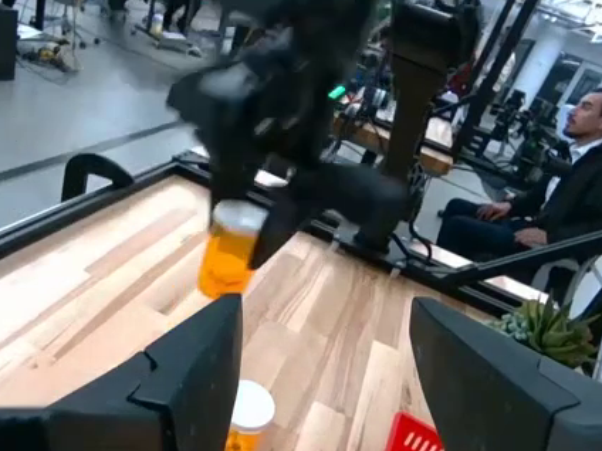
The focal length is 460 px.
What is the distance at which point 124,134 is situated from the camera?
322.1 cm

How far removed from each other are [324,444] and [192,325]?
0.38m

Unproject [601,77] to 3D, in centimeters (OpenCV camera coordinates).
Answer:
(253.8, -125.2, 394.3)

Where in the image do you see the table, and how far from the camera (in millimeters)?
[324,322], 577 millimeters

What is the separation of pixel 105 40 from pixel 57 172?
127.92 inches

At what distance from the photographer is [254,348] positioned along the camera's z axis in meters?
0.49

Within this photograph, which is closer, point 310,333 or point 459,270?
point 310,333

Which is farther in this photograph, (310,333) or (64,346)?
(310,333)

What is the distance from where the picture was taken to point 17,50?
11.876 feet

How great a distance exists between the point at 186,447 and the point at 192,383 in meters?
0.01

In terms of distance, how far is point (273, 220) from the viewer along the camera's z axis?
30.9cm

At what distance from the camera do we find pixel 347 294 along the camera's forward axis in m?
0.65

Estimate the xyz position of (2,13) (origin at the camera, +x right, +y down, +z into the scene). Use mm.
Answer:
(-2027, -1439, 3093)

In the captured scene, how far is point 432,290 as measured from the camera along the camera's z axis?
0.75 metres

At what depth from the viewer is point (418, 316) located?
0.11 m

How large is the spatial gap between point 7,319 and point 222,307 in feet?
1.37

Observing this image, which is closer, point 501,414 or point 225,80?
point 501,414

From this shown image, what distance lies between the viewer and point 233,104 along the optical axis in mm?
241
